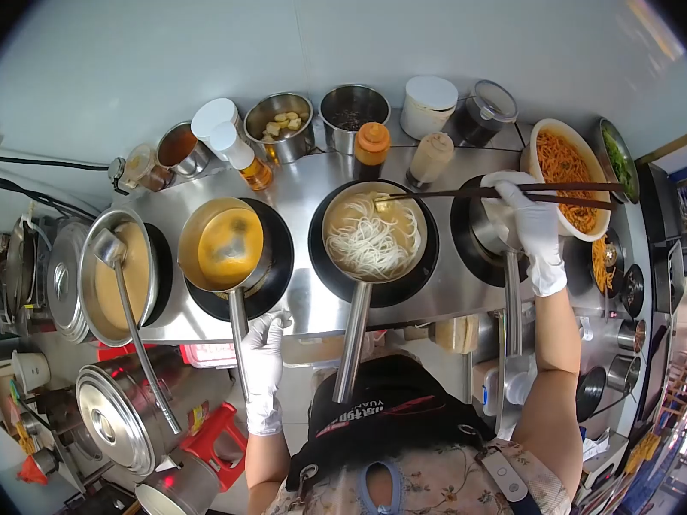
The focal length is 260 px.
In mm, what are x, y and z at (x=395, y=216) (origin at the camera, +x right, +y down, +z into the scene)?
(113, -88, 558)

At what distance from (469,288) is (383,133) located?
101.6 cm

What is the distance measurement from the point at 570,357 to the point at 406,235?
15.91 inches

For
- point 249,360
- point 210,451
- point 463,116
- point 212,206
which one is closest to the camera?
point 249,360

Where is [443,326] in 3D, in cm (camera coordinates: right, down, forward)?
(45.3, 30.9, 110.4)

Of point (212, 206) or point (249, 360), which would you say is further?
point (212, 206)

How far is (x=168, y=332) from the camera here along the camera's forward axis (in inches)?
83.76

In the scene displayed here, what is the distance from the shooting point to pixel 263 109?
1.796ft

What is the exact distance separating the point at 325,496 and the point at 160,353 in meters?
1.179

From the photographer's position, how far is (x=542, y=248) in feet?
0.790

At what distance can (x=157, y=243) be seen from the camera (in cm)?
56.5

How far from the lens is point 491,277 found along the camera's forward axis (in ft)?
1.981

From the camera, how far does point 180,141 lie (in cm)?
55.9

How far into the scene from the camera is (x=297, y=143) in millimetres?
574

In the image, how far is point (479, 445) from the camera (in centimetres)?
19.4

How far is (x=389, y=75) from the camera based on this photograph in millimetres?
567

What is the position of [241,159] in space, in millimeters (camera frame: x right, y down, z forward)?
(-194, -189, 453)

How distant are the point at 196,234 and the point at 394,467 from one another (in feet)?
1.954

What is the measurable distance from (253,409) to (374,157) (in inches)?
19.05

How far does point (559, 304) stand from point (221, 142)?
574 millimetres

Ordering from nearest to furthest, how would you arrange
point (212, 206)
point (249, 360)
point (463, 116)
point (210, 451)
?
point (249, 360) → point (212, 206) → point (463, 116) → point (210, 451)

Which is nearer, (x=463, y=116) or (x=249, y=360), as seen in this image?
(x=249, y=360)
